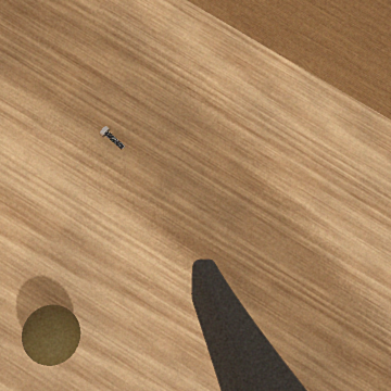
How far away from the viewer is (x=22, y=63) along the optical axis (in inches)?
13.18

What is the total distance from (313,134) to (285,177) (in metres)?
0.051

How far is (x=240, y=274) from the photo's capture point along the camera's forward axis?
1.095ft

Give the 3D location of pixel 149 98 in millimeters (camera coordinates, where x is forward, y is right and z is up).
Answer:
(354, -40, 85)

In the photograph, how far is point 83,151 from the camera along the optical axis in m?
0.328

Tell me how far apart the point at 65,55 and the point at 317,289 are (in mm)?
289

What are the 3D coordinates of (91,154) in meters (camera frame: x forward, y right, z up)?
(0.329, -0.085, 0.034)

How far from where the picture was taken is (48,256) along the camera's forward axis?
0.301 meters

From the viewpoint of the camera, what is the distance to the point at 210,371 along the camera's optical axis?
30.9 cm

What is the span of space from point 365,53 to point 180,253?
147.7 cm

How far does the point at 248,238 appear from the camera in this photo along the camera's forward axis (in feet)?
1.125

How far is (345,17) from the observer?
1577 millimetres

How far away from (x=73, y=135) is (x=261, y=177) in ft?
0.534

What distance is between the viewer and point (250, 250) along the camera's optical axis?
34.1 centimetres
